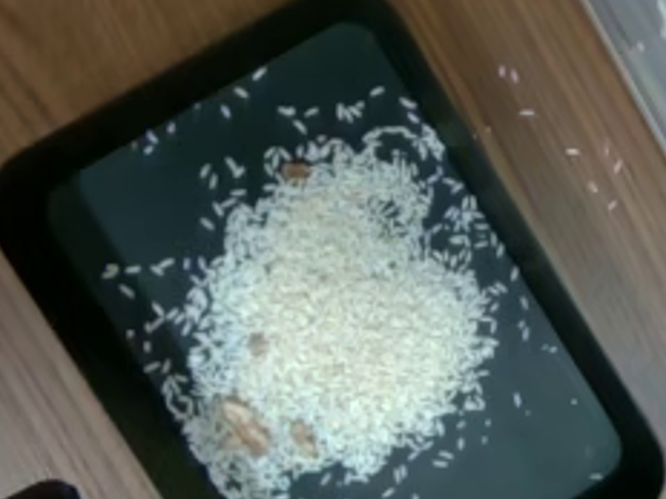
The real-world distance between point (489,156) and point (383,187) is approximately 2.0 inches.
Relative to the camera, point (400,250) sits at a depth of 17.1 inches.
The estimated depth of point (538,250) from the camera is 17.0 inches.
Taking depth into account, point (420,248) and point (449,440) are 3.5 inches apart.
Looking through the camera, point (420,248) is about 17.1 inches away.
